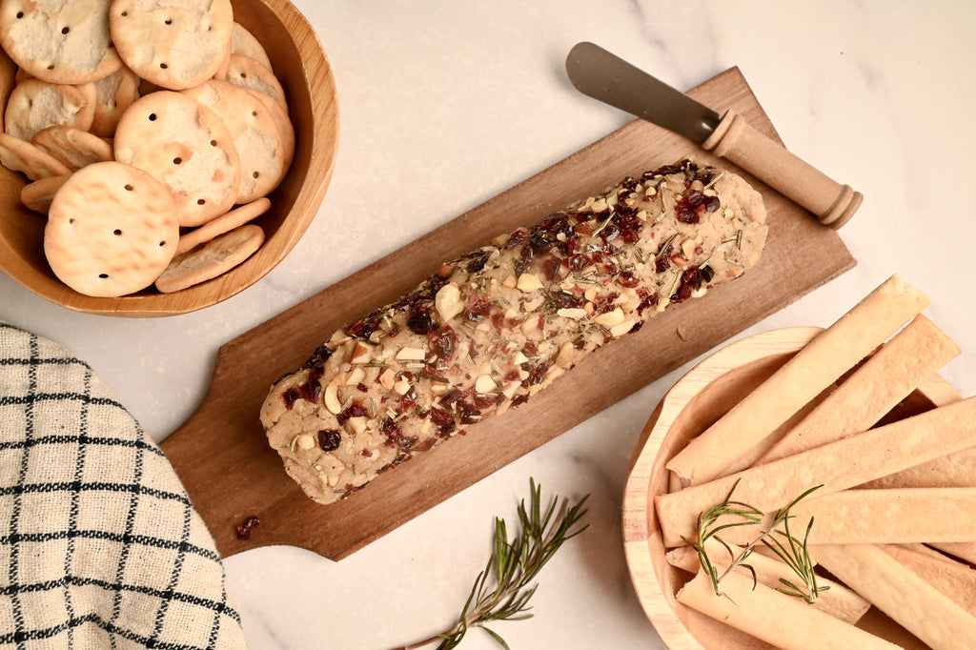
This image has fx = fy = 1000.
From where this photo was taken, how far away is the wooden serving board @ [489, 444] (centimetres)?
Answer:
44.6
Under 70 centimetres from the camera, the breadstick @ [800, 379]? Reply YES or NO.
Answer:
YES
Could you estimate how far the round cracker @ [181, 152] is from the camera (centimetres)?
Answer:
38.6
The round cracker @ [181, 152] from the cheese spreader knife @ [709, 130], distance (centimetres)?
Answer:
22.4
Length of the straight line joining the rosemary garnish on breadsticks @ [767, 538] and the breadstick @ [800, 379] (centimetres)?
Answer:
6.6
